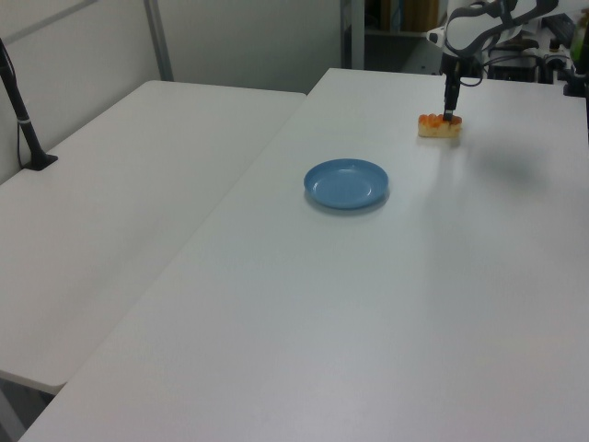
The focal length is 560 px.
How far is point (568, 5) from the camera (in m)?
1.023
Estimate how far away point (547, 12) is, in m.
1.042
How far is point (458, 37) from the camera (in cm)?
117.4
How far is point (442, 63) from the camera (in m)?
1.373
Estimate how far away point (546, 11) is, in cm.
103.8
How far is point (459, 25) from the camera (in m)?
1.165
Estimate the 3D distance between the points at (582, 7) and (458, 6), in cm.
28.7
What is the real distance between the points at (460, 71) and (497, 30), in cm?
23.8
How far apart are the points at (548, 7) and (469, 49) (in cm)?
18.1
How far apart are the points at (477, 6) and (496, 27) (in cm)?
9.0
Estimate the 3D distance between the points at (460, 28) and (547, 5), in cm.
18.0
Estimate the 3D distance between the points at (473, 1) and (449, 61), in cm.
15.2
